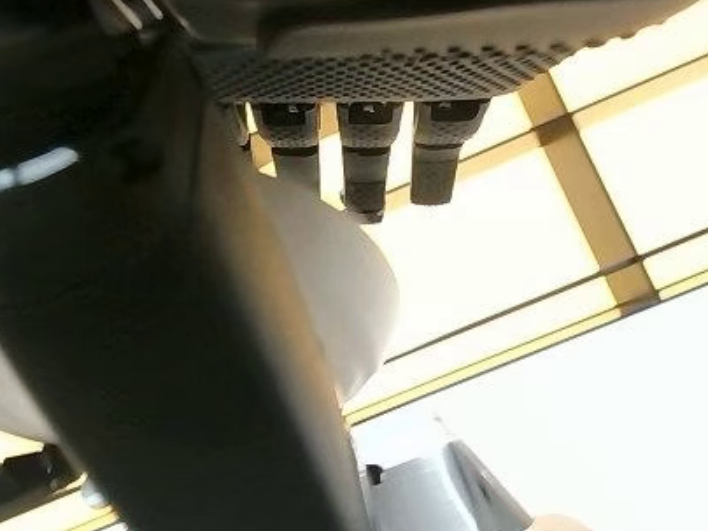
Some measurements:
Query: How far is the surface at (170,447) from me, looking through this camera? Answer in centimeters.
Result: 6.4
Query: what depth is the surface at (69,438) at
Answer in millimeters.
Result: 64
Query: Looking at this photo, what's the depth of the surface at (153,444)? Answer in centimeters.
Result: 6.3
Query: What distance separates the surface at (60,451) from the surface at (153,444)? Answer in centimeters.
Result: 19.2
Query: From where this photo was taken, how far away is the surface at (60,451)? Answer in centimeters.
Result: 21.7
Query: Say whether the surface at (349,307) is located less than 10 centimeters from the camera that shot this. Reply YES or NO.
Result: NO
